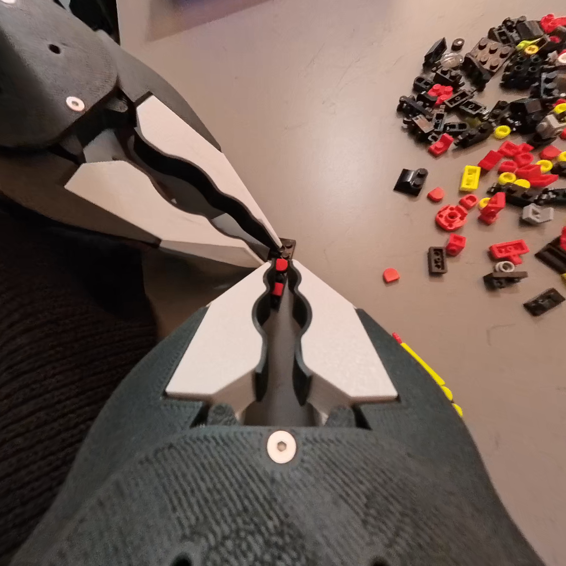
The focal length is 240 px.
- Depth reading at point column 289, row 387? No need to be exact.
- Approximately 14 cm.
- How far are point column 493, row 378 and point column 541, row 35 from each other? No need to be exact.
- Close to 24 cm.
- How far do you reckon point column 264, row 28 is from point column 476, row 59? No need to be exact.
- Roughly 19 cm in a straight line.
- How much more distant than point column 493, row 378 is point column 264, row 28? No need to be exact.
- Point column 264, row 28 is farther by 11 cm.
